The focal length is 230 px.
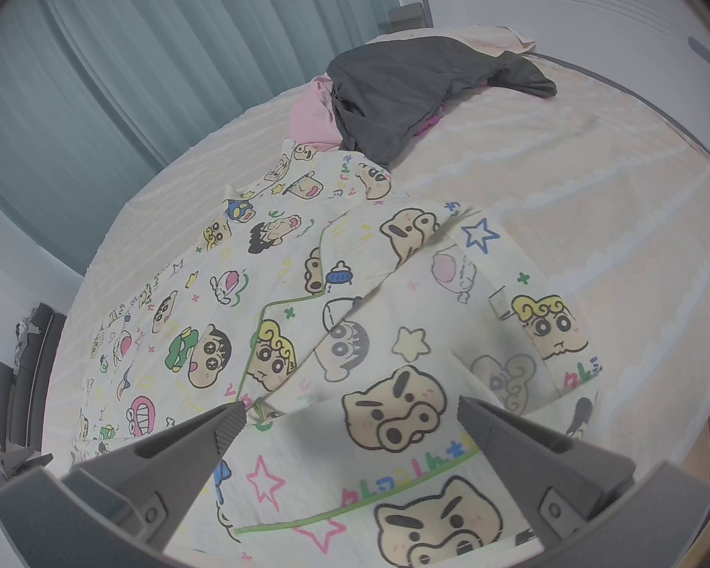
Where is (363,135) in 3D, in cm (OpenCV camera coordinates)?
(1.2, -17.1, 23.3)

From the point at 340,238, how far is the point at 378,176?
74 millimetres

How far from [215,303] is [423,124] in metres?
0.316

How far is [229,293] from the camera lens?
191 mm

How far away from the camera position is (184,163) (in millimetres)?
668

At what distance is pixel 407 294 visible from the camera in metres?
0.140

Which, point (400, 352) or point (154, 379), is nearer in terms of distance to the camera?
point (400, 352)

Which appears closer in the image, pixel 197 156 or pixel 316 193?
pixel 316 193

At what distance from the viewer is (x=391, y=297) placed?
143mm

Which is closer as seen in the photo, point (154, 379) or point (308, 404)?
point (308, 404)

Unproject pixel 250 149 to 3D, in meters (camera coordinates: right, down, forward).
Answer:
(-0.229, -0.302, 0.428)

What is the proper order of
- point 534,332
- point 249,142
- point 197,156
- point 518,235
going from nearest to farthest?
point 534,332, point 518,235, point 249,142, point 197,156

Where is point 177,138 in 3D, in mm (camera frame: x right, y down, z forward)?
(-1047, -886, 966)

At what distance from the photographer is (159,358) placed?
0.179m

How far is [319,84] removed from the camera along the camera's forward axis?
0.933 feet

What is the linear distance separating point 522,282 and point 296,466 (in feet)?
0.526

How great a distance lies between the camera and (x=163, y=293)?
0.230m

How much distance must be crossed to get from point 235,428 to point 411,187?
0.228m

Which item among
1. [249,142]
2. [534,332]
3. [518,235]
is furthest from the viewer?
[249,142]

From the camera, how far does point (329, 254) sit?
0.532ft

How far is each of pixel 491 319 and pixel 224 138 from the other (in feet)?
2.990

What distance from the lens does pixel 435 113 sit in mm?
260

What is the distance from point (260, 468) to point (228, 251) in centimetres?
21.0
